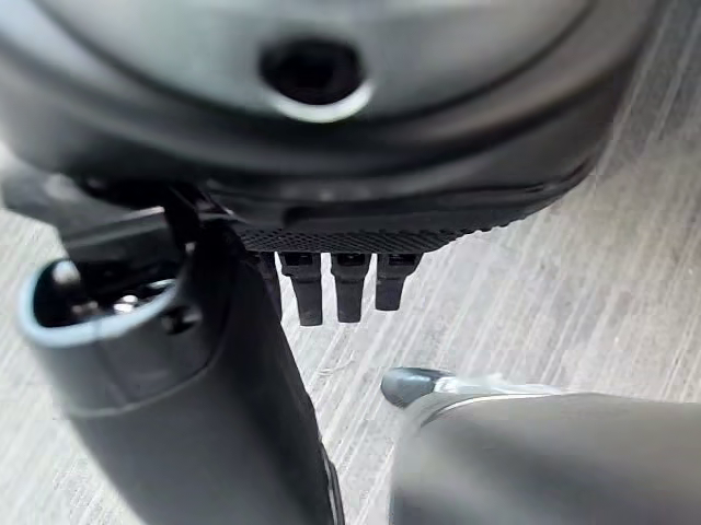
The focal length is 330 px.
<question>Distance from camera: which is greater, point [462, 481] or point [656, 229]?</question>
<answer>point [656, 229]</answer>
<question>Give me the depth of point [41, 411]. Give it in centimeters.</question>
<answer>55.0</answer>
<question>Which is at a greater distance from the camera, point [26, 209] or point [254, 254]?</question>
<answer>point [254, 254]</answer>
